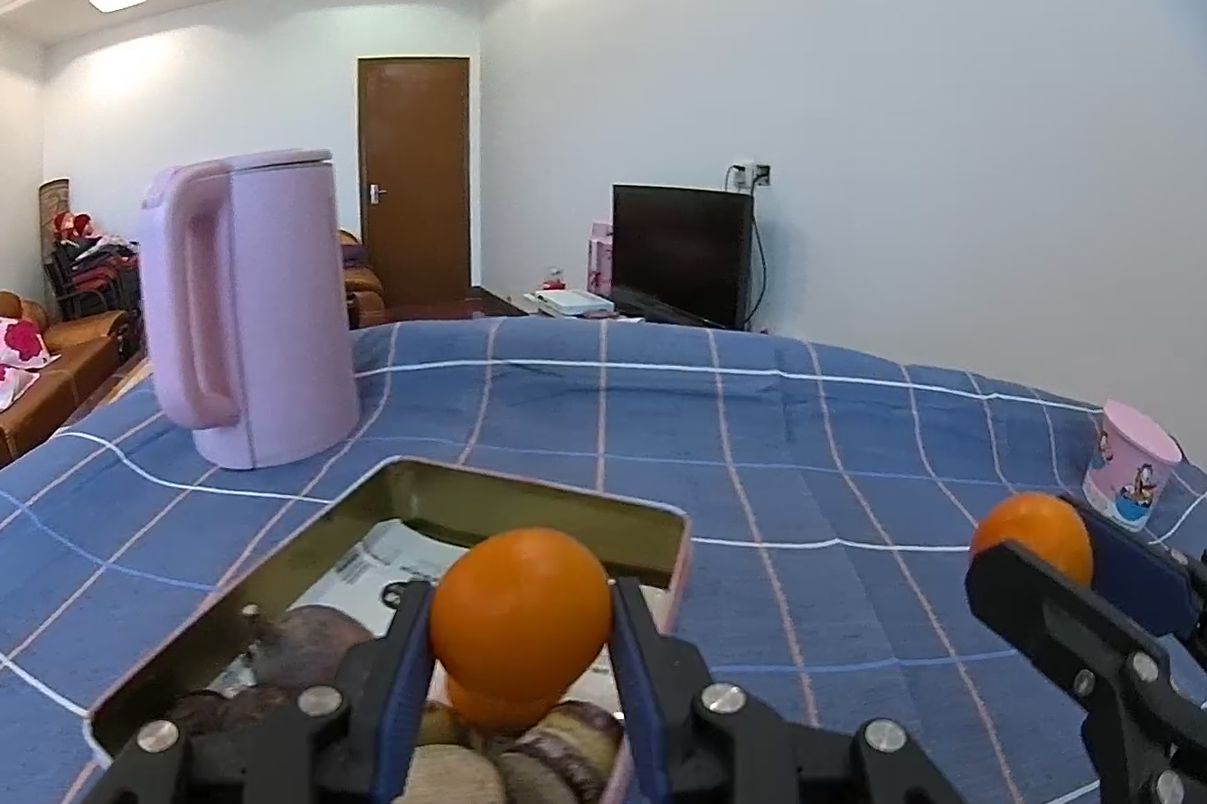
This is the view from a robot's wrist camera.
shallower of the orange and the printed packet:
the orange
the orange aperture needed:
3.7 cm
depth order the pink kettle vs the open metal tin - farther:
the pink kettle
